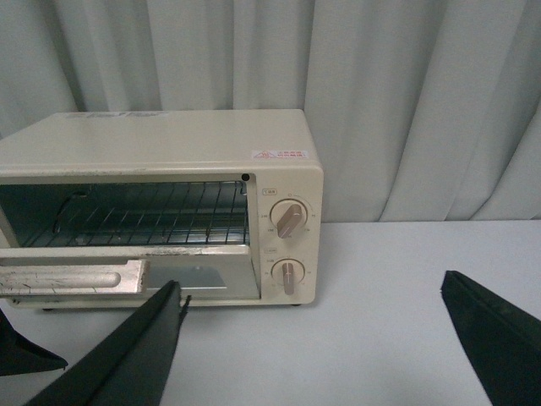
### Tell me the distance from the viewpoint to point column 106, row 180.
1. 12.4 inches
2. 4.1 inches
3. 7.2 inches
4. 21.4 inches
1.

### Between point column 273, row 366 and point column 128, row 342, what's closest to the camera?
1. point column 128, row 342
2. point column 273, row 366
1.

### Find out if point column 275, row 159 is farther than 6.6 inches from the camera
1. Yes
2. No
1.

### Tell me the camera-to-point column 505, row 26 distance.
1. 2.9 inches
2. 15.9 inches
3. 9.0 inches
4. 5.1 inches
2.

